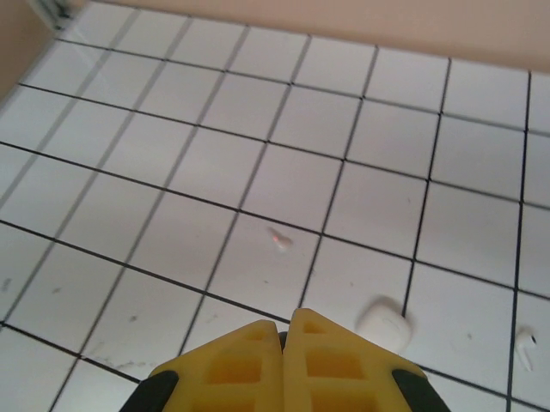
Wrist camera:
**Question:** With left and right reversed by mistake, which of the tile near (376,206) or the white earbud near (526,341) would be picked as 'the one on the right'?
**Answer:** the tile

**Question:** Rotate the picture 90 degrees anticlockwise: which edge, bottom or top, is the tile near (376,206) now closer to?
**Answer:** top

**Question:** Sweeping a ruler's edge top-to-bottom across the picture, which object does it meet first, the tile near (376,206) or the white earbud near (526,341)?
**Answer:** the tile

